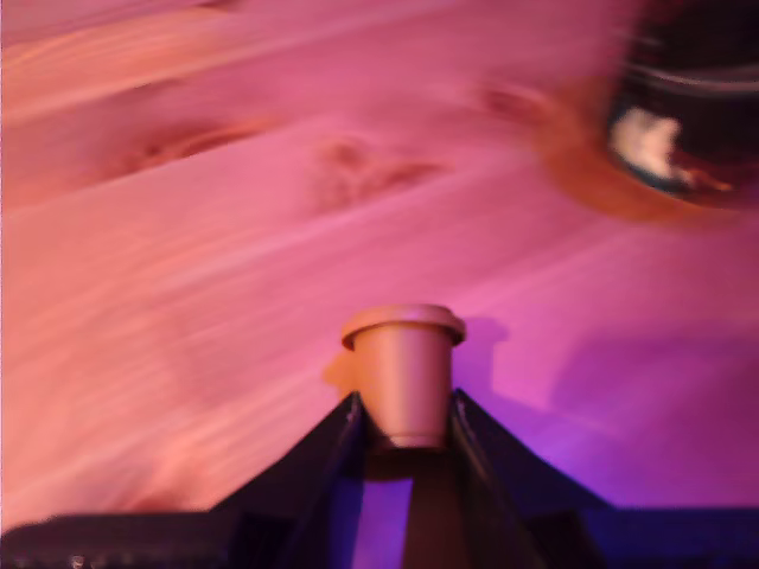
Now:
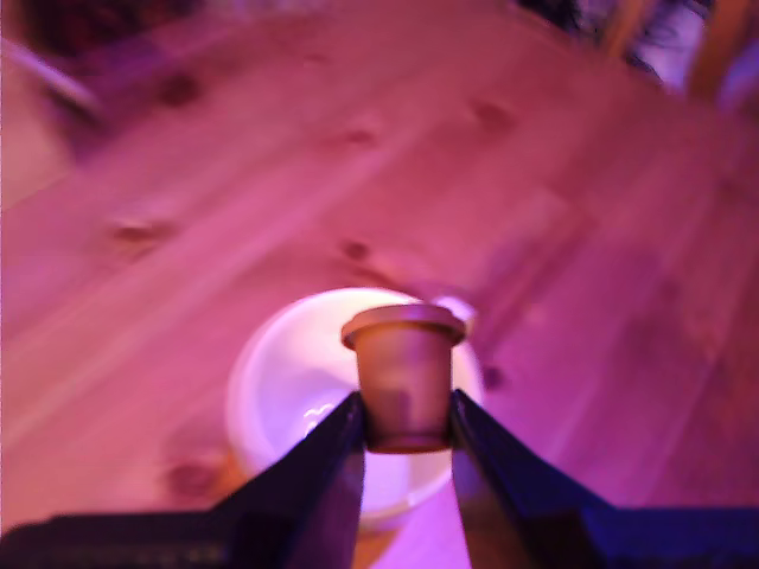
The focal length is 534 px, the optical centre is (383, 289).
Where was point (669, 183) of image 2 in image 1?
out of view
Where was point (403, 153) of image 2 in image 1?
out of view
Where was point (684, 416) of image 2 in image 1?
out of view
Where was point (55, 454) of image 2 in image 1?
[354, 47]
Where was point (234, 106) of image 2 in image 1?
out of view
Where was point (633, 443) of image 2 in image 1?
out of view
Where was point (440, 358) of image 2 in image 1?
moved
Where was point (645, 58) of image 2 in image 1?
out of view
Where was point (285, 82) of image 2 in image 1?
out of view
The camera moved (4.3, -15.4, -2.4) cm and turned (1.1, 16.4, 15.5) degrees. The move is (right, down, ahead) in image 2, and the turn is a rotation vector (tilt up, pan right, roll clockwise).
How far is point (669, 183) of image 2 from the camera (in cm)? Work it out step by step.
Match in image 1: out of view, so can't triangulate
Estimated depth ≈ 38.6 cm
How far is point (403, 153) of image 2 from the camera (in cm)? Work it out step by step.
Match in image 1: out of view, so can't triangulate
Estimated depth ≈ 37.7 cm
